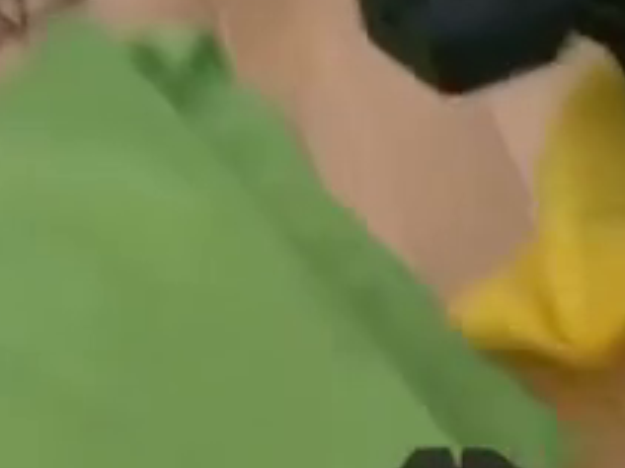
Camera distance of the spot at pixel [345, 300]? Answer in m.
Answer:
0.268 m
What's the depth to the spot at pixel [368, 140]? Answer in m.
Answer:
0.338 m
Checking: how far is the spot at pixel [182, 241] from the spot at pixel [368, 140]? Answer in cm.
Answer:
9.4 cm
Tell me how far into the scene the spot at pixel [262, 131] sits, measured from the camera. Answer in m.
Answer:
0.331 m
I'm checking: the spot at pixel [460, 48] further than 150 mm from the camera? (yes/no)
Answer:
Yes
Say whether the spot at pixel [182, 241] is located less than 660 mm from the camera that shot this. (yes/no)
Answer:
Yes
